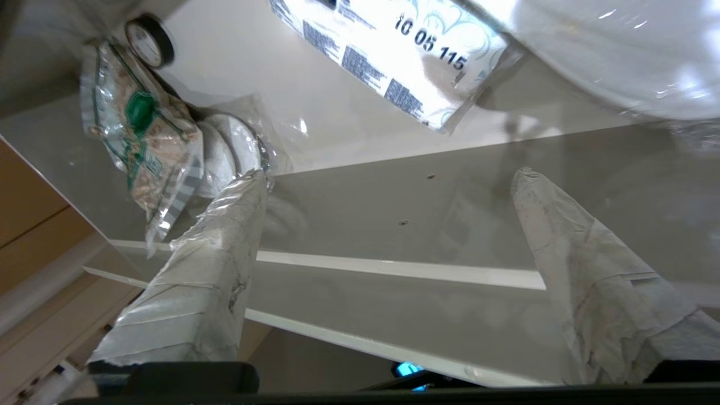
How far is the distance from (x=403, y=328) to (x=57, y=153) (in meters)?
0.73

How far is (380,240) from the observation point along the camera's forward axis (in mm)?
294

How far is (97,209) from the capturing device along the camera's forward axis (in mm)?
664

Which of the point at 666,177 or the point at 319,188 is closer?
the point at 666,177

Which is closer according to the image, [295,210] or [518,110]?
[518,110]

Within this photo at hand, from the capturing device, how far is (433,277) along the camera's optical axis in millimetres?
241

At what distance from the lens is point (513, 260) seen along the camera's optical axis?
0.21m

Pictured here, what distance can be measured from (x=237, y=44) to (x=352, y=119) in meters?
0.15

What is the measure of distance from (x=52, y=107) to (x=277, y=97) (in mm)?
509

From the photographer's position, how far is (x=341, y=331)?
0.781 feet

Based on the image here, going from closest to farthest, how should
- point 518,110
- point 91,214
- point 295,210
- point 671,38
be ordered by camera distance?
point 671,38
point 518,110
point 295,210
point 91,214

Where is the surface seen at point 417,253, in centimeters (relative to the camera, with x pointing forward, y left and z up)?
(26.0, -3.9, -3.5)

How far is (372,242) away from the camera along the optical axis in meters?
0.30

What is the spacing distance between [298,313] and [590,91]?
0.25m

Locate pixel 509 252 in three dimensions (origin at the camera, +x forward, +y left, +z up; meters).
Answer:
(0.221, -0.089, -0.029)

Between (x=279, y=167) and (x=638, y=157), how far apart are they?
16.05 inches

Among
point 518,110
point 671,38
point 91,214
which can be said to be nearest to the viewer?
point 671,38

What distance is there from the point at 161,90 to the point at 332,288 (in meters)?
0.41

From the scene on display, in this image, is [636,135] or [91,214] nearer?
[636,135]

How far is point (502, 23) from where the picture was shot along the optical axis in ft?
0.72

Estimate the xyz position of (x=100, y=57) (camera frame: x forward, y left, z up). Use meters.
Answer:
(0.511, 0.376, 0.212)

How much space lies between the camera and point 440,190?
0.31 m

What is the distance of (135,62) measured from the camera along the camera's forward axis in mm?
495
